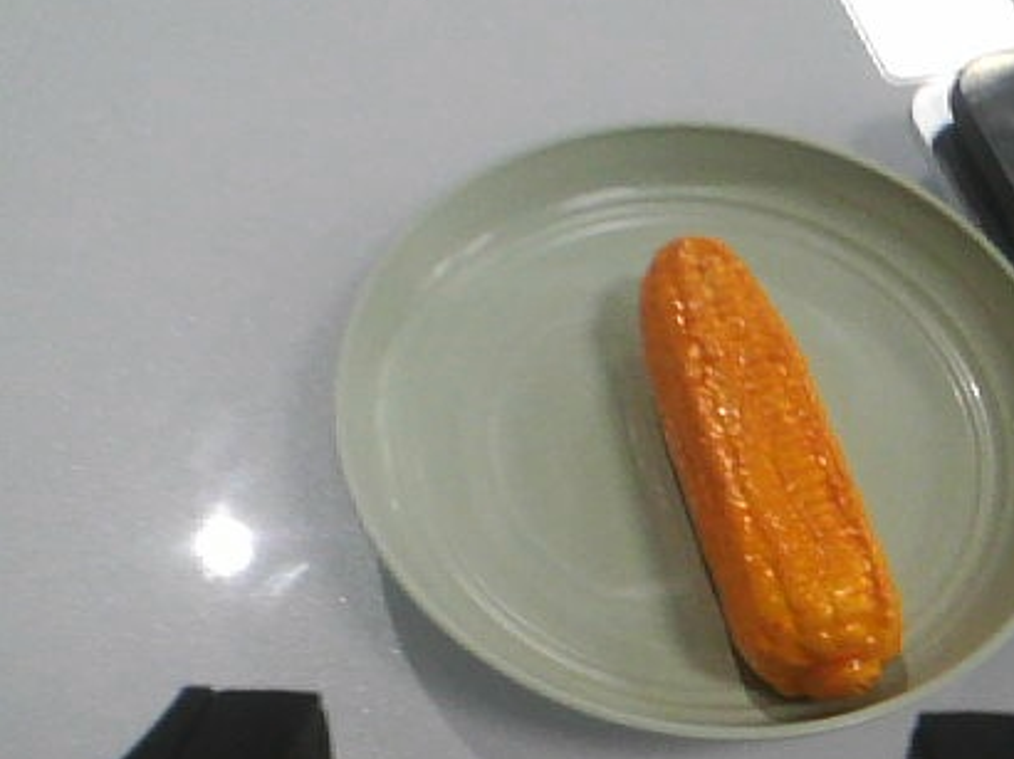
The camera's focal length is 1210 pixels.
<question>Check whether the corn measures more than 2.7 centimetres from side to side.</question>
<answer>yes</answer>
<question>i need the depth for the plate
Round it. Spell it out.</question>
<answer>thirty-three centimetres</answer>
<question>Measure the plate @ (503, 448) to the corn @ (800, 567), straight line. Round it. Spell it out.</question>
<answer>ten centimetres</answer>
